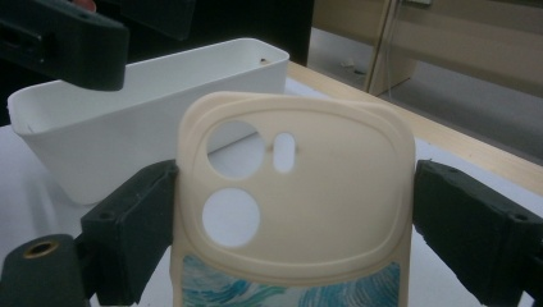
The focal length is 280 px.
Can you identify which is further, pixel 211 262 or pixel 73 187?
pixel 73 187

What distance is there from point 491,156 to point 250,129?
0.325 metres

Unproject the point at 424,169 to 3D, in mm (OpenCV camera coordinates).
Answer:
(44, 5, 80)

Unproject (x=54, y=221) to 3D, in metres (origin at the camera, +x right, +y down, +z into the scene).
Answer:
(-0.203, 0.064, 0.259)

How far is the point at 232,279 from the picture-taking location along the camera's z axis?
82 millimetres

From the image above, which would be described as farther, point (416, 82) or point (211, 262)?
point (416, 82)

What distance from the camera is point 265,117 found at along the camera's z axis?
0.261 ft

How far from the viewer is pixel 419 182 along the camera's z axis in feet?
0.269

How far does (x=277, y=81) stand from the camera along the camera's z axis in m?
0.335

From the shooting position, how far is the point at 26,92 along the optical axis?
0.263 meters

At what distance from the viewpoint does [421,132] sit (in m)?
0.411

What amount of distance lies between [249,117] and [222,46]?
323 mm

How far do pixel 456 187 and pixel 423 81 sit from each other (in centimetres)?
228.0

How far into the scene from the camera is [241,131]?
344 millimetres

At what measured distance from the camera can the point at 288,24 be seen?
3.734ft

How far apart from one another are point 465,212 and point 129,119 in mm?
253

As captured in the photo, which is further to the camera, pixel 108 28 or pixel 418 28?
pixel 418 28

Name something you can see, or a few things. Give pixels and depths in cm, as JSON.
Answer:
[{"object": "tray", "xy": [147, 128], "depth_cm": 26.2}, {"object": "cream phone case", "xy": [295, 192], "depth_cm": 8.0}]
